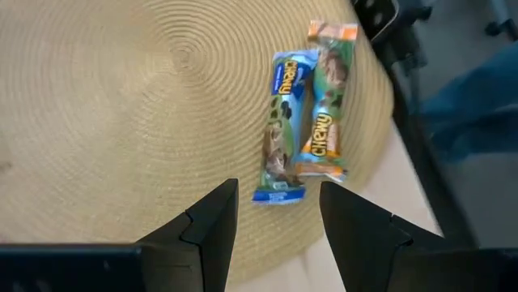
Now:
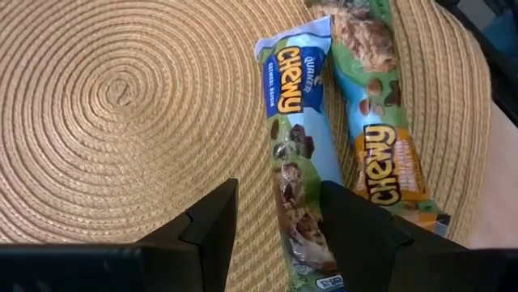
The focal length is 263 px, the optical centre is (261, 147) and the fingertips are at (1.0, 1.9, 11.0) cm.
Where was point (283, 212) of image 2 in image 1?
[268, 144]
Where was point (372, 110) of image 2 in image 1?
[325, 106]
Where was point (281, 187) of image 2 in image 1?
[270, 131]
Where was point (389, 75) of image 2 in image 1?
[338, 91]
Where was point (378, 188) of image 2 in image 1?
[316, 146]
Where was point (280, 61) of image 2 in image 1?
[285, 66]
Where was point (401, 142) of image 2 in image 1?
[333, 125]
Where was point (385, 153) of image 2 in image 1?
[325, 128]
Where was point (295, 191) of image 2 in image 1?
[276, 134]
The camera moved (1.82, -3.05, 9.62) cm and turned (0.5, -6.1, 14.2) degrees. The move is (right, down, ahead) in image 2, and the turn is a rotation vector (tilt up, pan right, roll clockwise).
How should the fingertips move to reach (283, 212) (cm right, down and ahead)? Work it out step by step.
In image 1: (268, 144)
Lens distortion: small
With the camera's turn undone = (268, 144) rotated by (-0.5, 6.1, -14.2) degrees = (295, 141)
Disparity in y = 141 − 212 = -71 px
Pixels from centre = 141 − 147 = -6 px
Depth = (focal length × move down − pixels from centre × move ahead) ÷ disparity = (263 × (-3.05) − (-6) × 9.62) ÷ (-71) = (-802.15 − (-57.72)) ÷ (-71) = -744.43 ÷ (-71) = 10.5 cm
Right of the camera = (x − centre x) × depth ÷ focal length = (283 − 261) × 10.5 ÷ 263 = 0.9 cm
Down from the camera = (y − centre y) × depth ÷ focal length = (212 − 147) × 10.5 ÷ 263 = 2.6 cm
Offset = (right, down, depth) − fingertips = (0.9, 2.6, 10.5) − (1.0, 1.9, 11.0) = (-0.1, 0.7, -0.5) cm
If I closed now, would that point be between the fingertips? yes
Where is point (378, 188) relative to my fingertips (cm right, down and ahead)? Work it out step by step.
In image 1: (316, 146)
Lens distortion: small
With the camera's turn undone = (316, 146) rotated by (-0.5, 6.1, -14.2) degrees = (344, 131)
Disparity in y = 131 − 188 = -57 px
Pixels from centre = 131 − 147 = -16 px
Depth = (focal length × move down − pixels from centre × move ahead) ÷ disparity = (263 × (-3.05) − (-16) × 9.62) ÷ (-57) = (-802.15 − (-153.92)) ÷ (-57) = -648.23 ÷ (-57) = 11.4 cm
Right of the camera = (x − centre x) × depth ÷ focal length = (378 − 261) × 11.4 ÷ 263 = 5.1 cm
Down from the camera = (y − centre y) × depth ÷ focal length = (188 − 147) × 11.4 ÷ 263 = 1.8 cm
Offset = (right, down, depth) − fingertips = (5.1, 1.8, 11.4) − (1.0, 1.9, 11.0) = (4.1, -0.1, 0.4) cm
If I closed now, would that point be between the fingertips? maybe
